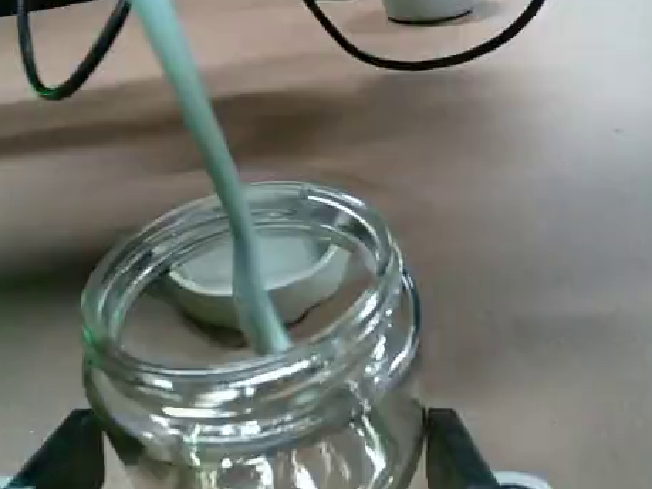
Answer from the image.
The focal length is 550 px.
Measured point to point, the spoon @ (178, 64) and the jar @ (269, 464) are ninety millimetres apart.
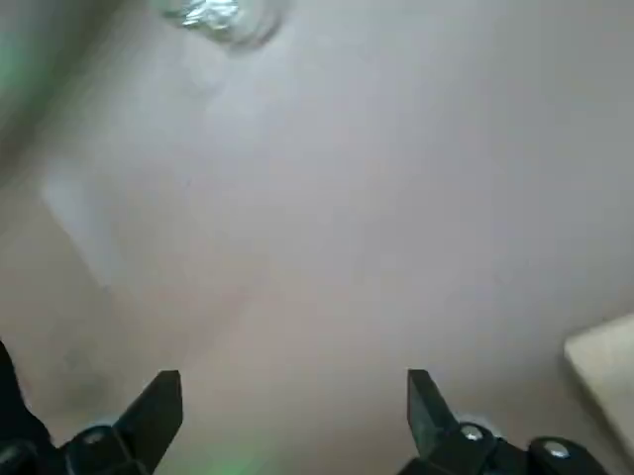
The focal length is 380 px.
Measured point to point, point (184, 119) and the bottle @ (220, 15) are one hundred fifteen millimetres apart.
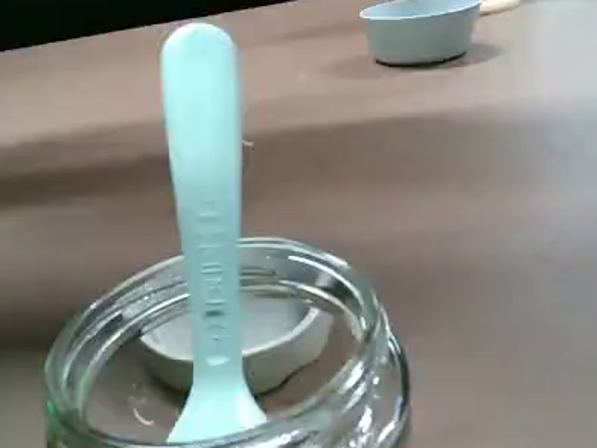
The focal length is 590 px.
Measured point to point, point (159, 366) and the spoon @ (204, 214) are eighty-eight millimetres apart.
